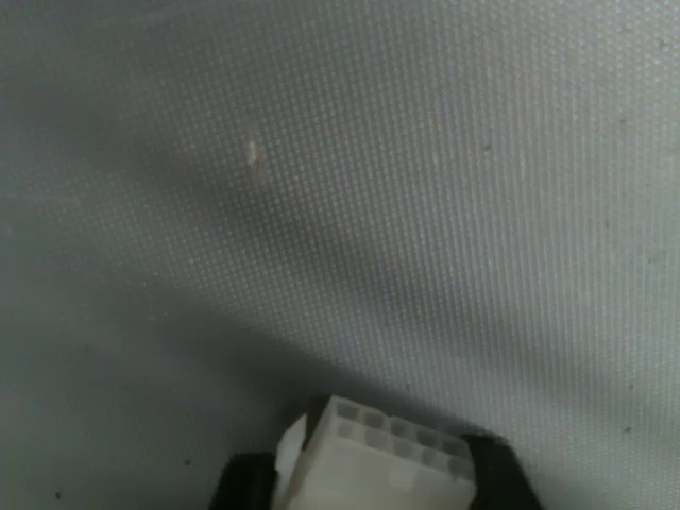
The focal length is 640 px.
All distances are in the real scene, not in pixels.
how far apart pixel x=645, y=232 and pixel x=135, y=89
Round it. 0.07 meters
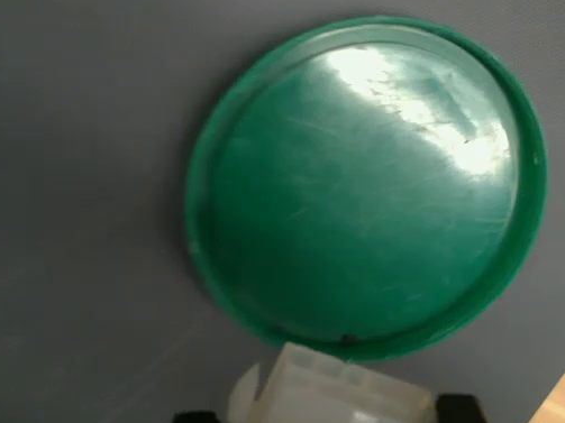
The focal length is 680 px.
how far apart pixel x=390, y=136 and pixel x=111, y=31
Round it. 0.07 meters
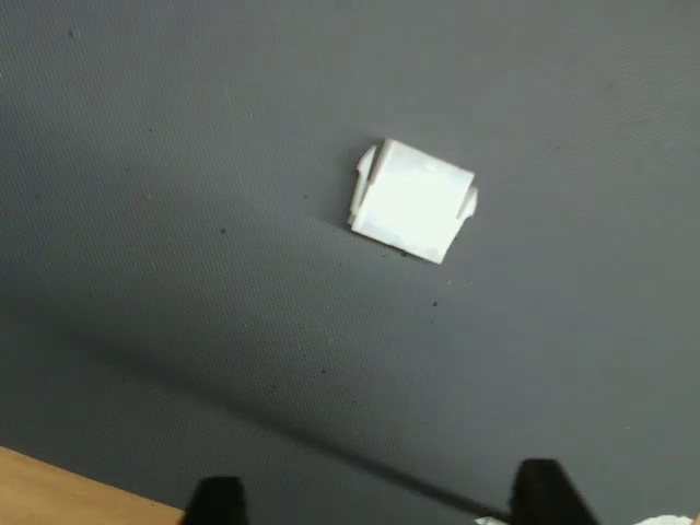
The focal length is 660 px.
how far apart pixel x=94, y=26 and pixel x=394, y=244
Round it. 0.09 meters
